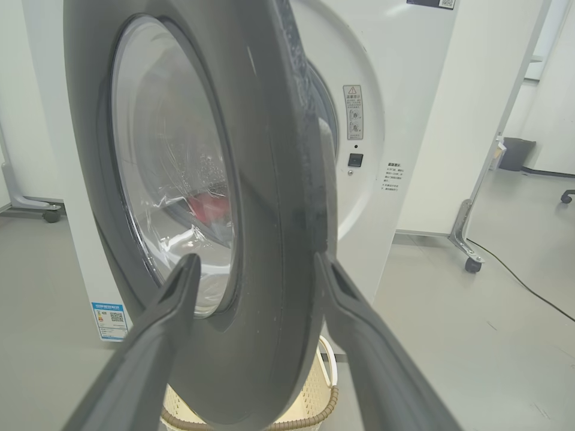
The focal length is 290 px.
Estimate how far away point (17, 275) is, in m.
0.856
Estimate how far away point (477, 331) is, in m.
0.782
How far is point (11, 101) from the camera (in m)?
0.989
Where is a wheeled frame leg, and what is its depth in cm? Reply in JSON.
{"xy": [474, 261], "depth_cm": 105.1}
